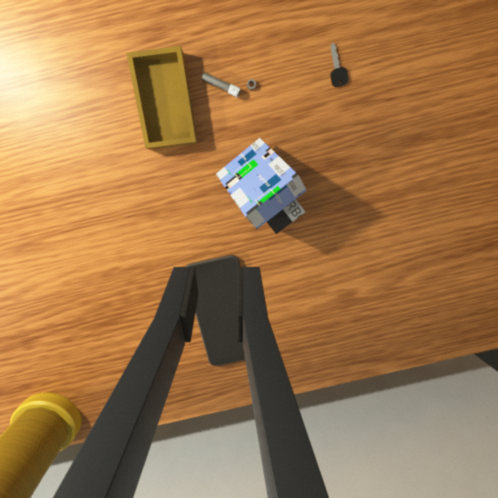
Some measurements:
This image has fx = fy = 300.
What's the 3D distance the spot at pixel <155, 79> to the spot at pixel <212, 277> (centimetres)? 24.3
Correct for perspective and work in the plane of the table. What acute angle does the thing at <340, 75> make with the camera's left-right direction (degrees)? 74
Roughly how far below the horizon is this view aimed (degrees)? 77
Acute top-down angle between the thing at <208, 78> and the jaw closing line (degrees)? 22
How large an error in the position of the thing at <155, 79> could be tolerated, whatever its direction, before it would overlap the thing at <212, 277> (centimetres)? 14.4
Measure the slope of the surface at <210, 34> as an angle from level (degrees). 0
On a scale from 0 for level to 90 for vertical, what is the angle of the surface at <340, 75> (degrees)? 0
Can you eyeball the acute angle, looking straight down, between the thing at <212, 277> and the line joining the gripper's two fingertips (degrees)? 77
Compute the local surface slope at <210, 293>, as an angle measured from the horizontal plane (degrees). 0
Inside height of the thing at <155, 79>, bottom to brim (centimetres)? 1.3
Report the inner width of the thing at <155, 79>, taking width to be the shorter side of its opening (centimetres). 4.8
